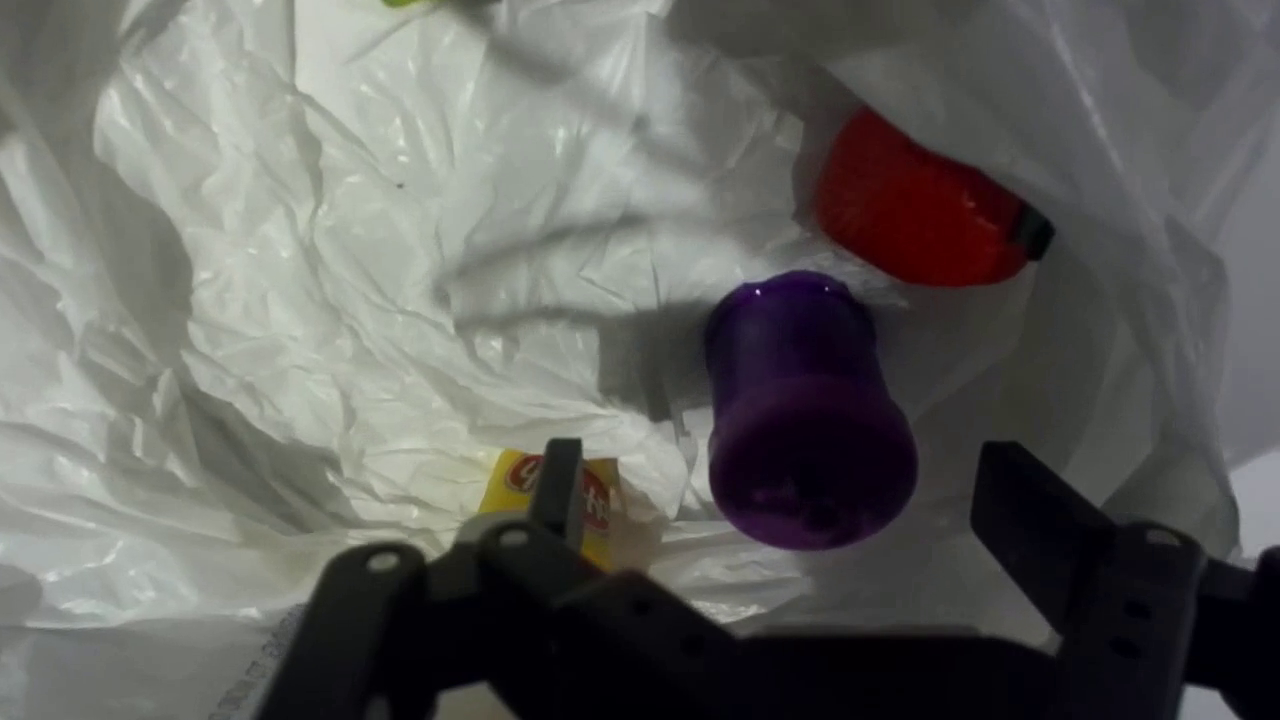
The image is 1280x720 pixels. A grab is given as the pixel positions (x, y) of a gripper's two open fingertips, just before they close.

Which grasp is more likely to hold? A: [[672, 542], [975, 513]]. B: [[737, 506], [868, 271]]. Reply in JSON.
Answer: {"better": "B", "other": "misses"}

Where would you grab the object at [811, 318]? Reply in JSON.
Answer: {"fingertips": [[666, 423], [944, 381]]}

